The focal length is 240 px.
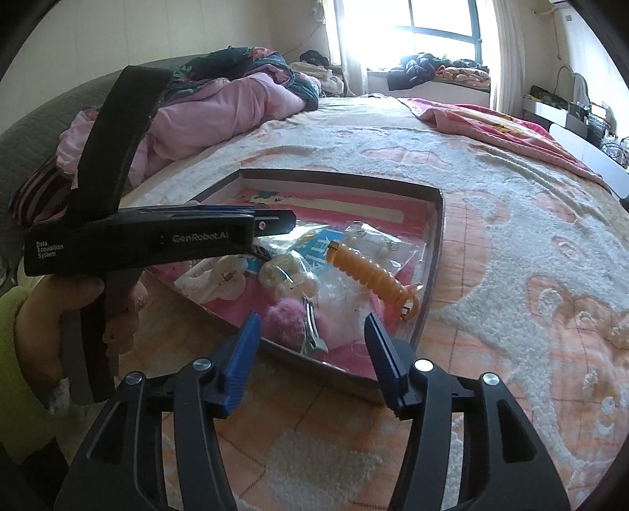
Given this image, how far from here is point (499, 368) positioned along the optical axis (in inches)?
4.61

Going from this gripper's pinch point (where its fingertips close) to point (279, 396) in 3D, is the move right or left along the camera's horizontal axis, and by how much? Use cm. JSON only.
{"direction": "left", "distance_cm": 2.1}

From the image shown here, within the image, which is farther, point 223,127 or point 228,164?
point 223,127

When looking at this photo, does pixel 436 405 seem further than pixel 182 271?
No

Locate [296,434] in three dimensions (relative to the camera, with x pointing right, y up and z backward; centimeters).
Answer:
(-0.9, -10.1, -11.2)

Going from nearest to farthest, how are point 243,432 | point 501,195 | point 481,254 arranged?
point 243,432 < point 481,254 < point 501,195

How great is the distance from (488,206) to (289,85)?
1.053 m

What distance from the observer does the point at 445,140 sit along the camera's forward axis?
0.474 m

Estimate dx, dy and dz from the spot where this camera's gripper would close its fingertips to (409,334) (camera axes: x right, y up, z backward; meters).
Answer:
(0.060, -0.011, -0.007)

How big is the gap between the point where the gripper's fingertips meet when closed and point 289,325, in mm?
18

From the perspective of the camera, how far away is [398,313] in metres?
0.152

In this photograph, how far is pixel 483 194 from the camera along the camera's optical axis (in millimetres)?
294

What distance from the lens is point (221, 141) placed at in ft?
2.312

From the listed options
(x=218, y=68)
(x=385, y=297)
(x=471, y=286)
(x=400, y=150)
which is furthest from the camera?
(x=218, y=68)

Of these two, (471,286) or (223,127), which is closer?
(471,286)

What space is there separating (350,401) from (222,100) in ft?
2.878

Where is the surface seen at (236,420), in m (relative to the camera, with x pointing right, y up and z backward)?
(-0.046, -0.101, -0.120)

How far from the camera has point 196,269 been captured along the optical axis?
190 mm

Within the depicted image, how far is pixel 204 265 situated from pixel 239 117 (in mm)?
711

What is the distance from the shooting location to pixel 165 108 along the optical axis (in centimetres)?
54.6

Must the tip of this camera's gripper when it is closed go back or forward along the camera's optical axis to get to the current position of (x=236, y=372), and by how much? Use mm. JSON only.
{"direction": "back", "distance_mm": 53}

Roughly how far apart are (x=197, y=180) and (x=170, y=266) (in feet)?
1.030

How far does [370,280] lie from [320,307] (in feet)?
0.124

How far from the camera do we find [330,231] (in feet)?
0.819

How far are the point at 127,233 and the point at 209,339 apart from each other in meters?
0.117

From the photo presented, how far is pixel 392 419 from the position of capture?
0.111 meters

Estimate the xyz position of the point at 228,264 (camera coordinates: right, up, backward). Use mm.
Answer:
(-70, -5, -195)
